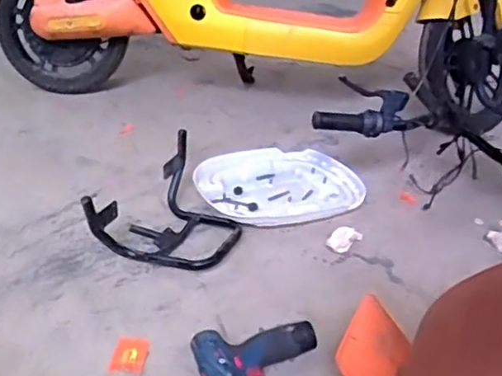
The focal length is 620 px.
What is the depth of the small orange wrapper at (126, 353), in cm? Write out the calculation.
Endpoints: (107, 371), (149, 341)
Real span ≈ 7.8 cm
Span in pixels = √((149 − 107)² + (371 − 341)²) = 52 px
Depth = focal length × real span / span in pixels = 620 × 7.8 / 52 = 93.0 cm
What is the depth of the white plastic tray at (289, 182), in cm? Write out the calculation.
Endpoints: (200, 195), (359, 178)
Real span ≈ 34.9 cm
Span in pixels = √((359 − 200)² + (195 − 178)²) = 160 px
Depth = focal length × real span / span in pixels = 620 × 34.9 / 160 = 135.2 cm
